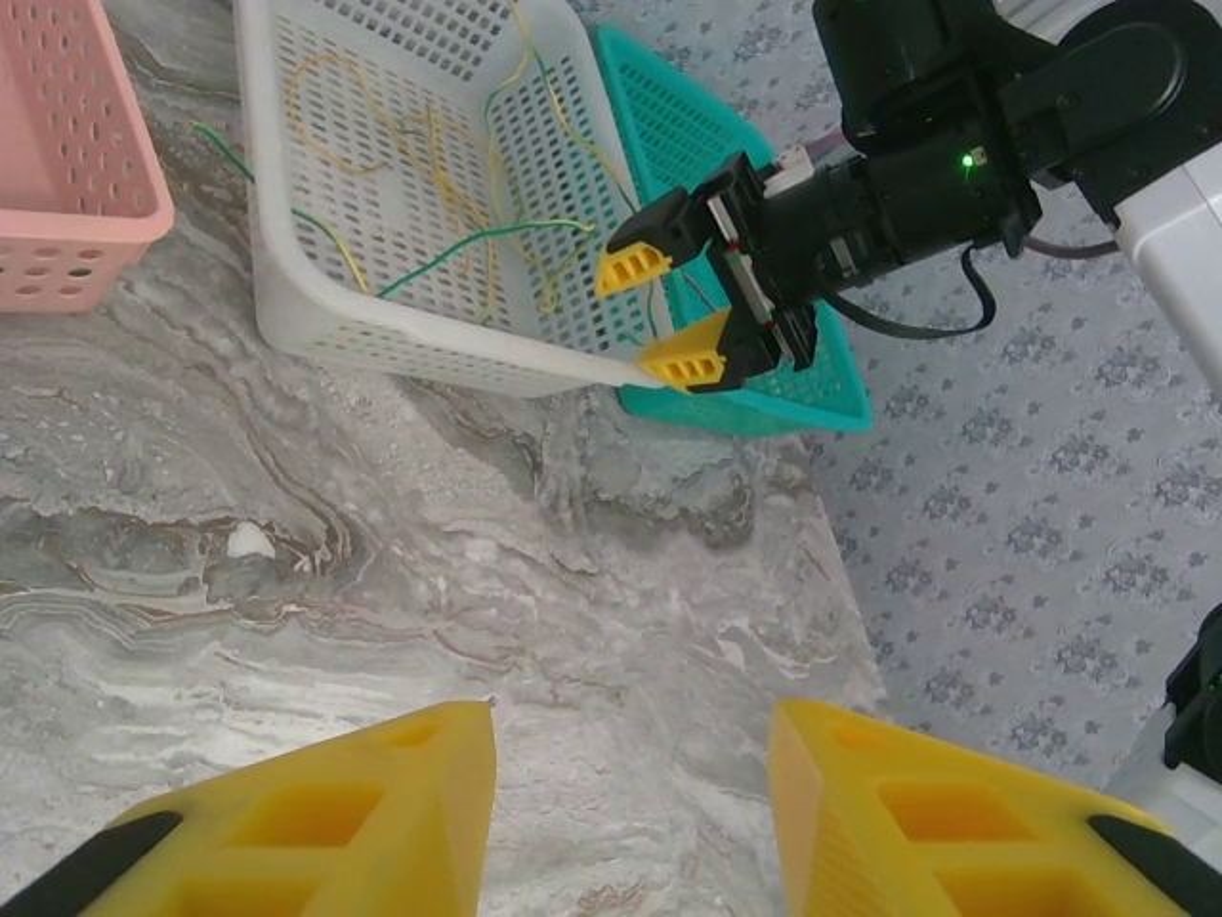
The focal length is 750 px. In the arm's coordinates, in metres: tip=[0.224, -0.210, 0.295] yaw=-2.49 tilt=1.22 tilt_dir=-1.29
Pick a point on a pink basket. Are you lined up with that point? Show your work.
Pink basket: pixel (62, 186)
Going straight down, the gripper lands at: (59, 901)
Offset right in the image ≈ -0.112 m
Offset up in the image ≈ 0.275 m
Image right, in the arm's axes = (cos(yaw), sin(yaw)) = (cos(-2.49), sin(-2.49)) = (-0.795, -0.606)
Image up, in the arm's axes = (-sin(yaw), cos(yaw)) = (0.606, -0.795)
Move = offset right · image right + offset up · image up = -0.112 · (-0.795, -0.606) + 0.275 · (0.606, -0.795) = (0.256, -0.151) m
Target = tip + move = (0.224, -0.210) + (0.256, -0.151) = (0.480, -0.361) m
Length of the move = √(0.256² + (-0.151)²) = 0.297 m
Lined up (within 0.02 m)? 0.297 ≥ 0.02, so no
